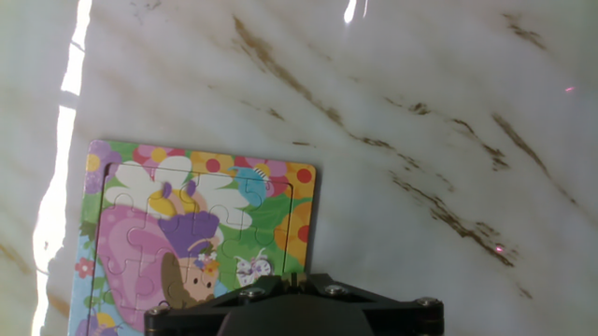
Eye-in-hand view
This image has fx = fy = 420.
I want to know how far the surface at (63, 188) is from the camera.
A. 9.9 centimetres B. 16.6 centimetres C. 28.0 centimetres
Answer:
C.
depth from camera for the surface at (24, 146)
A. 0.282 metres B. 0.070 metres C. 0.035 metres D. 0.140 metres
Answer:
A.
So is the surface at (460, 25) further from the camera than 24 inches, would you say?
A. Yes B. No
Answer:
B.
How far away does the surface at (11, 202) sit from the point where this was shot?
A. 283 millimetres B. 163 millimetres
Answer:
A.
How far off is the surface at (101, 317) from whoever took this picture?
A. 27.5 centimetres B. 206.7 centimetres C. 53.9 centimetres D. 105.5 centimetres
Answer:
A.
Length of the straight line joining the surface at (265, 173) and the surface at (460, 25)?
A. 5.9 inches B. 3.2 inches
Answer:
A.
